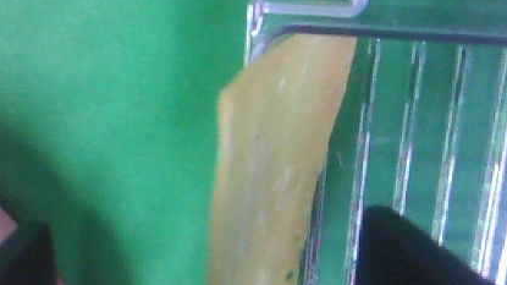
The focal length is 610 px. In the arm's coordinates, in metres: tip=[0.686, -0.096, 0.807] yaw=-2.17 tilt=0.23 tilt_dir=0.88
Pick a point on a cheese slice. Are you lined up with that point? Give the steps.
Cheese slice: pixel (301, 64)
Spot straight below the gripper: (239, 138)
Gap right in the picture ~ 0.017 m
Gap up in the picture ~ 0.034 m
Picture right, in the arm's axes = (cos(yaw), sin(yaw)) = (cos(-2.17), sin(-2.17)) = (-0.564, -0.826)
Picture up, in the arm's axes = (-sin(yaw), cos(yaw)) = (0.826, -0.564)
Move = gap right * picture right + gap up * picture up = 0.017 * (-0.564, -0.826) + 0.034 * (0.826, -0.564) = (0.018, -0.033) m
New position = tip + move = (0.686, -0.096) + (0.018, -0.033) = (0.704, -0.129) m
Distance to move = sqrt(0.018**2 + (-0.033)**2) = 0.038 m
Lined up (within 0.02 m)? 0.038 >= 0.02, so no
